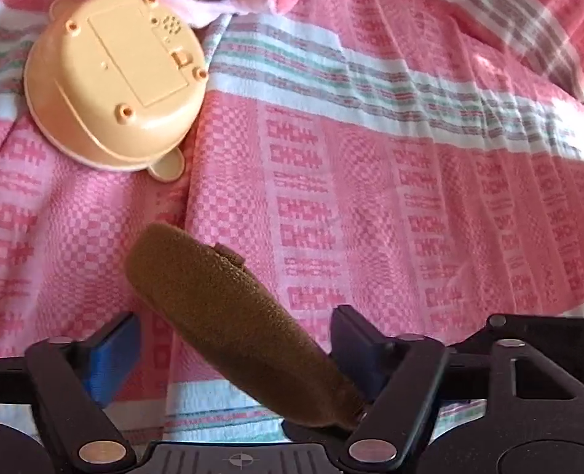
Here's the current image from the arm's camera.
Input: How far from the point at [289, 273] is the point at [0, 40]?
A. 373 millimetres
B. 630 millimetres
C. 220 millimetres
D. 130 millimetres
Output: C. 220 millimetres
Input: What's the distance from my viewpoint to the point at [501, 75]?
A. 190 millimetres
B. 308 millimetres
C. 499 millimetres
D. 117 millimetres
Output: C. 499 millimetres
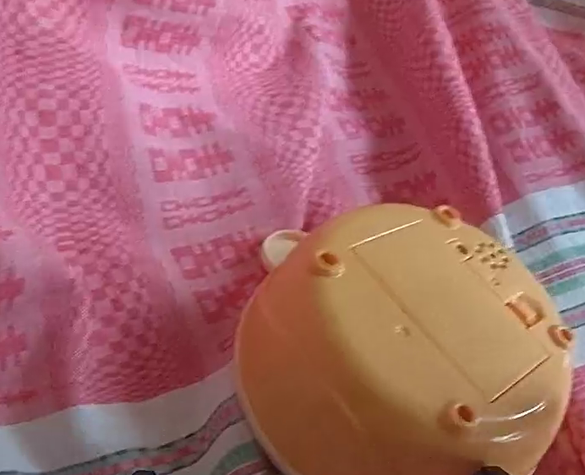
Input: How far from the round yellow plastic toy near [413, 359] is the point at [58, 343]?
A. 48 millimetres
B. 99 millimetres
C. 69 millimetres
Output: B. 99 millimetres
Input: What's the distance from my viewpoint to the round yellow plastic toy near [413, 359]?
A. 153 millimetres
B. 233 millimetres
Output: A. 153 millimetres
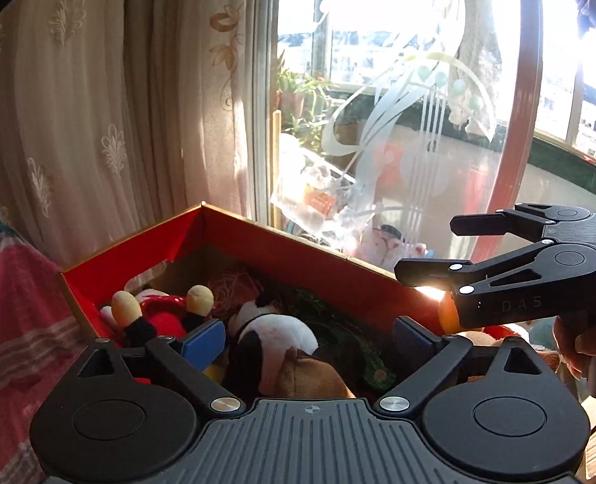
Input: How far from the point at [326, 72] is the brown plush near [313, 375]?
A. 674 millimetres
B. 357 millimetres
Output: A. 674 millimetres
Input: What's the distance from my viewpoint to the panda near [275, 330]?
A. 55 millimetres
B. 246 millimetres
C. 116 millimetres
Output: B. 246 millimetres
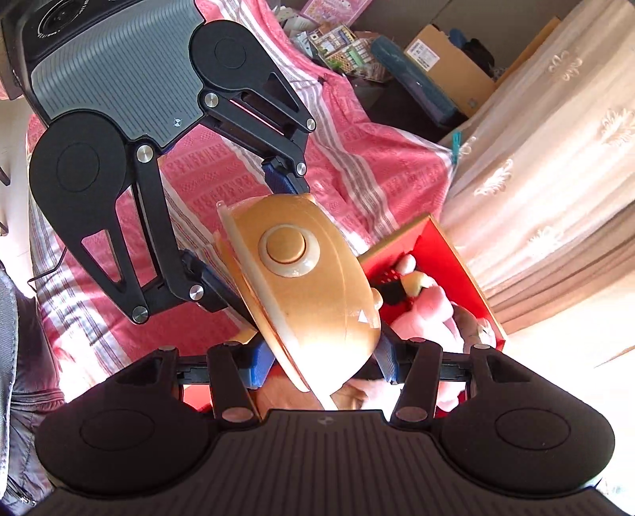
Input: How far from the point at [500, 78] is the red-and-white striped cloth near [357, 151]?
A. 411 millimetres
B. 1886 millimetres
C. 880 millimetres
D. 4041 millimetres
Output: A. 411 millimetres
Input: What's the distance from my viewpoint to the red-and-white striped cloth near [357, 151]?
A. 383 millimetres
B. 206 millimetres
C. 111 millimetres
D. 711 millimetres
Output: D. 711 millimetres
